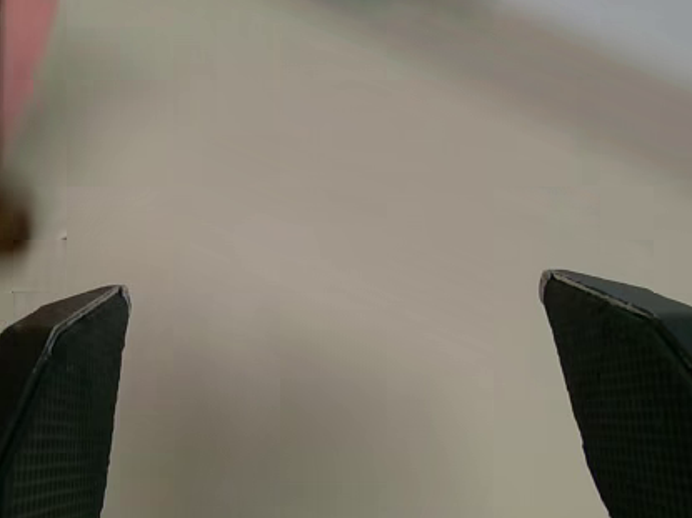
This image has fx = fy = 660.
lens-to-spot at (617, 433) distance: 8.6 centimetres
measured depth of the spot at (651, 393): 7.8 centimetres
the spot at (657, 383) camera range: 7.7 centimetres
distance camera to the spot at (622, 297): 8.6 centimetres
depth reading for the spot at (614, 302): 8.6 centimetres
